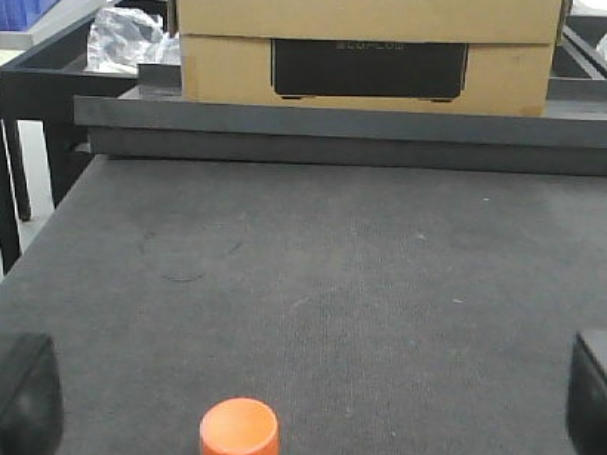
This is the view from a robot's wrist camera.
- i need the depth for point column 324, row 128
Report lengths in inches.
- Roughly 34.9 inches.
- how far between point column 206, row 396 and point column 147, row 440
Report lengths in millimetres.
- Roughly 56 millimetres.
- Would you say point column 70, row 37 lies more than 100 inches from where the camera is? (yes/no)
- No.
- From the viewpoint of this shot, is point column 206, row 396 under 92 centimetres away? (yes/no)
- Yes.
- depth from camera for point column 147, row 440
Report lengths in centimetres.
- Roughly 52.4 centimetres.
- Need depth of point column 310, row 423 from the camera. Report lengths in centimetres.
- Roughly 54.2 centimetres.
